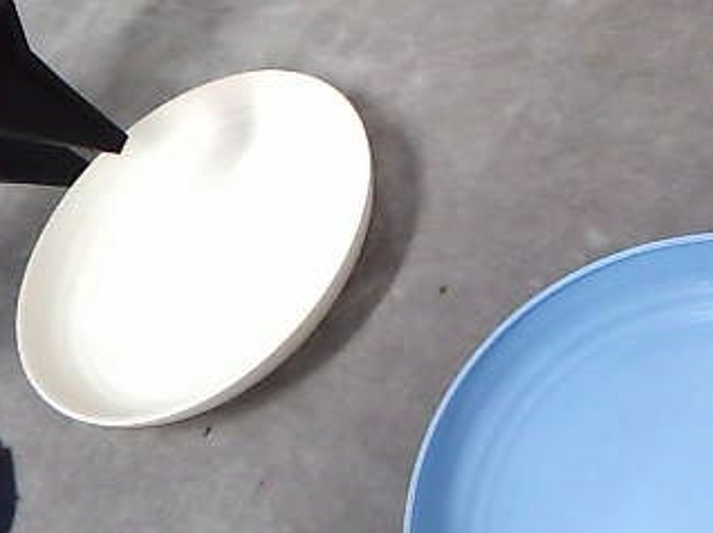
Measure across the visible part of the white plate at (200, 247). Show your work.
True size ≈ 19.5 cm
Edges: (49, 399), (347, 102)
Size in the image = √((347 - 49)² + (399 - 102)²) = 421 px
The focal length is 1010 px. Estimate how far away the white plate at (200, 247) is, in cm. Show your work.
Depth = focal length × true size / size in the image = 1010 × 19.5 / 421 = 46.8 cm
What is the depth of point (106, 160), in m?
0.545
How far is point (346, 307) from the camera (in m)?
0.446
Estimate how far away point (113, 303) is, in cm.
50.8
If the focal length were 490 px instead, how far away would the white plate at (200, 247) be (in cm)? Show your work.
Depth = focal length × true size / size in the image = 490 × 19.5 / 421 = 22.7 cm
